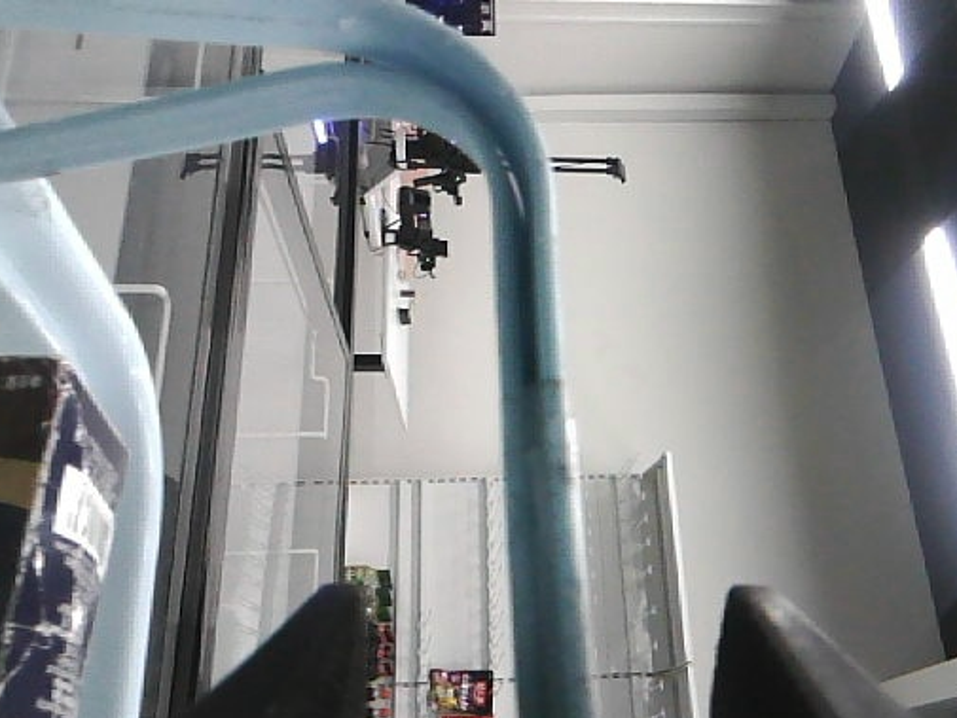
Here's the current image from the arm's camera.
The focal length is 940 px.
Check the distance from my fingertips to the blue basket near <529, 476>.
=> 0.9 inches
